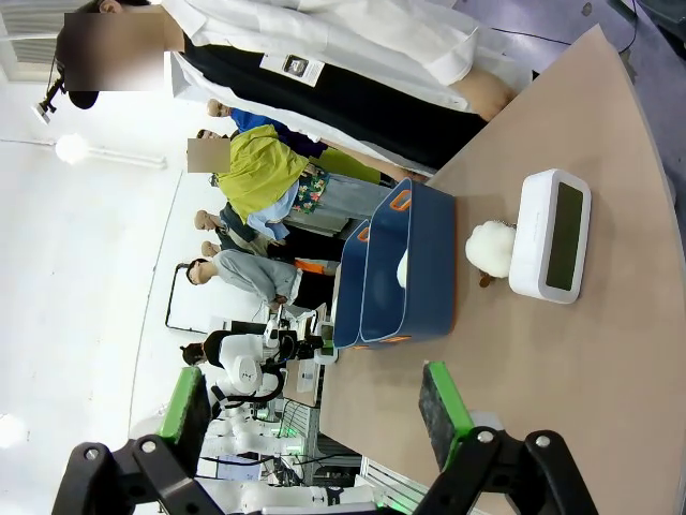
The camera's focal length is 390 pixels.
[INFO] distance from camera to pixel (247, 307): 4652 mm
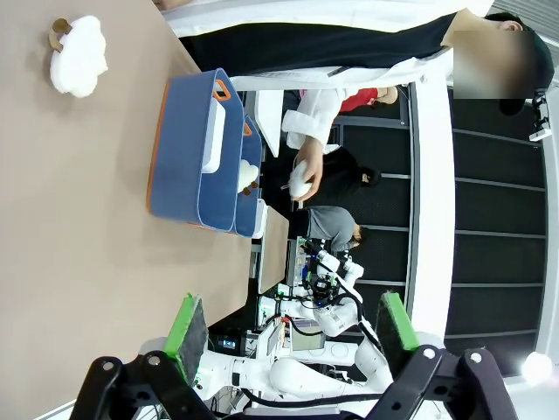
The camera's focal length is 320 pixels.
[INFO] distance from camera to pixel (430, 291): 3909 mm
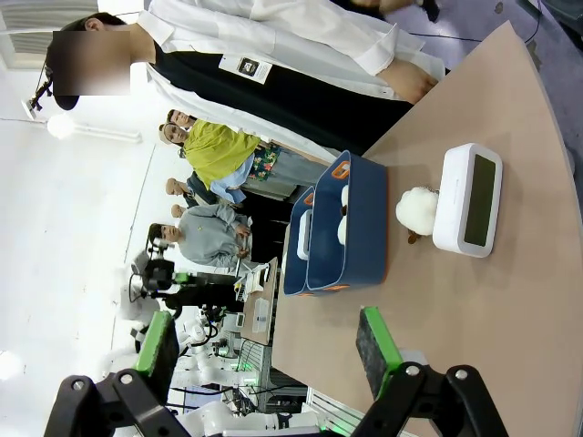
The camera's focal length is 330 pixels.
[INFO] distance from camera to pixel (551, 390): 234 mm
